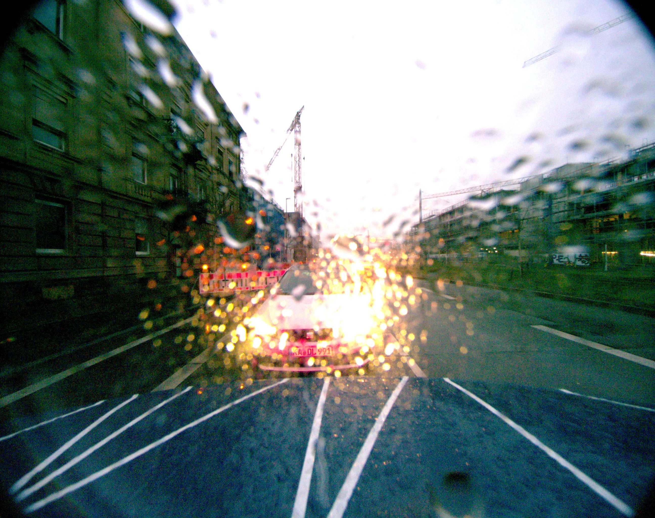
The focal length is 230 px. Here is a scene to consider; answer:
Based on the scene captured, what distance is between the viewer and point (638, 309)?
590 cm

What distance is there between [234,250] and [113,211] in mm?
13047

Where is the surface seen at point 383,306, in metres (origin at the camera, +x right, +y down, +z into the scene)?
(1.85, 1.50, 7.70)

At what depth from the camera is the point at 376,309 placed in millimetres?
7125

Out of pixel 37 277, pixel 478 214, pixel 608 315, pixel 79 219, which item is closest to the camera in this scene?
pixel 608 315

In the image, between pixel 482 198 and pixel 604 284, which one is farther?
pixel 482 198

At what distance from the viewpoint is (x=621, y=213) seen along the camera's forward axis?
36862 millimetres

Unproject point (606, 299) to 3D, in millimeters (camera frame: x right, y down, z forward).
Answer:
(9129, 1253, 7564)

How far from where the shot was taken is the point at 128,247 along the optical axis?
10.7 meters

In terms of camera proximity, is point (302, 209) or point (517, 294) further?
point (302, 209)

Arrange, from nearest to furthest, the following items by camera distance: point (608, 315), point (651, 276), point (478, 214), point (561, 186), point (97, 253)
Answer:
point (608, 315) < point (97, 253) < point (651, 276) < point (561, 186) < point (478, 214)

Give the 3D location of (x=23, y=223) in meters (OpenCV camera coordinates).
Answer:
(-9.39, -1.15, 7.07)

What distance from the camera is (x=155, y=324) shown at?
20.9 feet

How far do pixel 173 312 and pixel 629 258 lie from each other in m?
60.9

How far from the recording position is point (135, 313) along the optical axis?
24.8 ft

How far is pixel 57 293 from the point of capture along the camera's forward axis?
7957 mm

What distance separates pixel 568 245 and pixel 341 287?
60893mm

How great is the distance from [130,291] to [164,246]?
3.23 m

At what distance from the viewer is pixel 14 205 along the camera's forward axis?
6888 millimetres

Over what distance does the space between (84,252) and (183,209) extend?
4.95 meters

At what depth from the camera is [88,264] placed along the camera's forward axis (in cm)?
895

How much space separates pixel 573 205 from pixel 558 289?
5265cm

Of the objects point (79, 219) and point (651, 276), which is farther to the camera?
point (651, 276)
